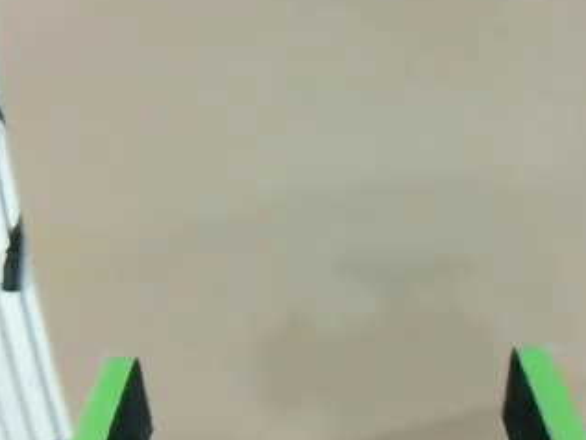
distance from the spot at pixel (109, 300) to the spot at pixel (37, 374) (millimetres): 205
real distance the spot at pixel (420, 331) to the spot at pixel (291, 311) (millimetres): 95
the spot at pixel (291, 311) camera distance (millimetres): 487
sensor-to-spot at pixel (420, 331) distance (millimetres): 483
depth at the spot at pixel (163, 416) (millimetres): 493
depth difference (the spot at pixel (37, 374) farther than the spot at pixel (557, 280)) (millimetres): 154
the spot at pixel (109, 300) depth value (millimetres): 493
